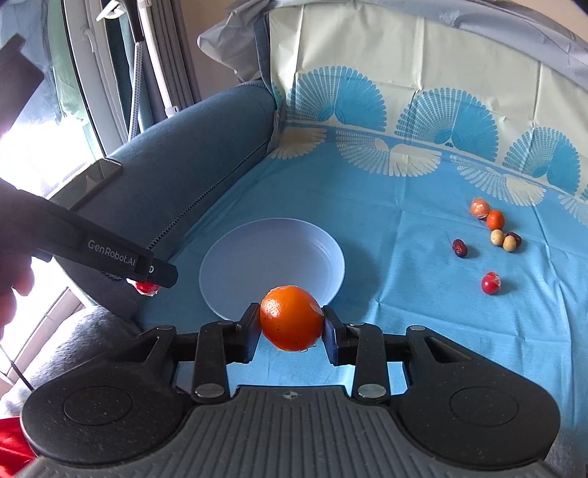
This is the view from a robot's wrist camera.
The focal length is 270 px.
Q: Of the two, the spot at pixel (71, 325) and the spot at pixel (490, 182), which is closest to the camera? Answer in a sentence.
A: Weighing the spot at pixel (71, 325) against the spot at pixel (490, 182) for camera distance, the nearer is the spot at pixel (71, 325).
Q: I'm wondering how far the spot at pixel (71, 325) is from the spot at pixel (265, 126). Answer in a sentence.
A: The estimated distance from the spot at pixel (71, 325) to the spot at pixel (265, 126) is 60.5 cm.
Q: Estimate the camera's range to the spot at pixel (330, 369). Answer in a sentence.
A: From the lens, the spot at pixel (330, 369) is about 28.3 cm away.
Q: which is deeper the spot at pixel (265, 126) or the spot at pixel (253, 238)
Answer in a sentence.
A: Ranking the spot at pixel (265, 126) and the spot at pixel (253, 238) by depth, the farther comes out as the spot at pixel (265, 126).
Q: Of the spot at pixel (249, 236) and the spot at pixel (94, 353), which one is farther from the camera? Answer in a sentence.
A: For the spot at pixel (94, 353) versus the spot at pixel (249, 236), the deeper object is the spot at pixel (249, 236).
